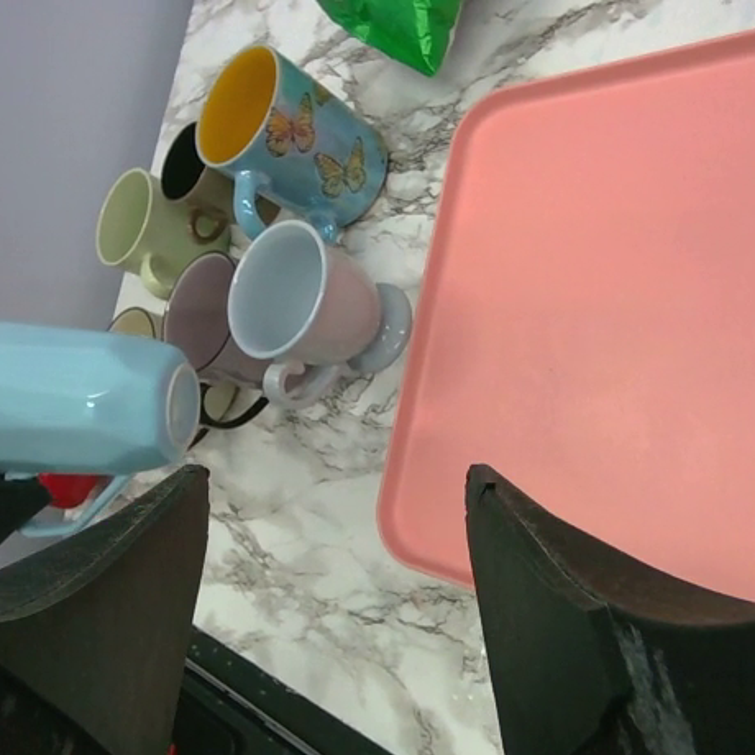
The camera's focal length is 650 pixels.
Reading the image line by line, starting at the top like a page of text, which of the light blue mug at pixel (35,398) or the butterfly mug at pixel (289,143) comes later?
=> the light blue mug
Suppose the butterfly mug at pixel (289,143) is pushed on its right side, camera view. Does it slide toward the light blue mug at pixel (35,398)?
=> yes
If the wrist rolled 180 degrees so the camera is upside down, would the butterfly mug at pixel (289,143) show up to the right or left of the light blue mug at pixel (35,398)?
=> left
To find the pink tray at pixel (626,294) in a copy of this photo flipped top-to-bottom, should you look on the left or right?
=> right
